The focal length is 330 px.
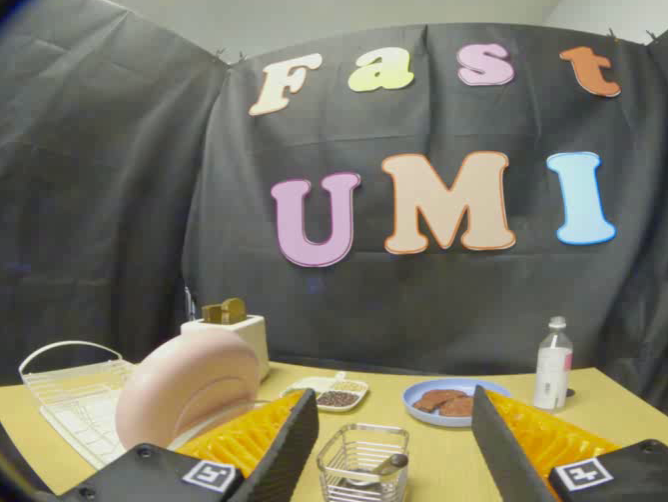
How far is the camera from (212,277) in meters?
1.089

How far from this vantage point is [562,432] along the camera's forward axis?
0.073m

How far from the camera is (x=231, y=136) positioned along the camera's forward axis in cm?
113.1

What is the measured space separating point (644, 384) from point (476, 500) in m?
0.716

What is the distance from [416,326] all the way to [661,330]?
69.2 centimetres

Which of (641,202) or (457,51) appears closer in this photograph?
(641,202)

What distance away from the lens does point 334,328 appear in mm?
929

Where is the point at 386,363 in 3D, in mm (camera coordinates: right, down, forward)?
(139, 362, 860)

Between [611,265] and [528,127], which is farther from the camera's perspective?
[528,127]

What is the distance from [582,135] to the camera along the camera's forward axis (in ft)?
2.236

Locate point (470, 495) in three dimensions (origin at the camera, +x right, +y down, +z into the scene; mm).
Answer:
(130, 309, 236)

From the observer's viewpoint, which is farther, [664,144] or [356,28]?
[356,28]

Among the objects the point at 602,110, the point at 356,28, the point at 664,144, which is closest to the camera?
the point at 664,144

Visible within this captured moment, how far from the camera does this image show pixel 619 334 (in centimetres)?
56.4

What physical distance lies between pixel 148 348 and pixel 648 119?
1.793 metres

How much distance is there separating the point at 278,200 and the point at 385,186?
36.1 centimetres

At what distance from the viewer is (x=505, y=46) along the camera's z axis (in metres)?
0.803

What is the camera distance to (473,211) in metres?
0.803

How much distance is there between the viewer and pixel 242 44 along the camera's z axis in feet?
4.288

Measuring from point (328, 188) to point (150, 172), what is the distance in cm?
63.8

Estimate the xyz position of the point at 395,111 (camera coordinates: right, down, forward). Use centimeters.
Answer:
(17.2, -50.6, 93.2)

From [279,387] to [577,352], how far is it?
0.724 metres

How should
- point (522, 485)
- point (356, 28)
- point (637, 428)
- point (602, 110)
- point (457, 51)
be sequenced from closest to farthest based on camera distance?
point (522, 485)
point (637, 428)
point (602, 110)
point (457, 51)
point (356, 28)
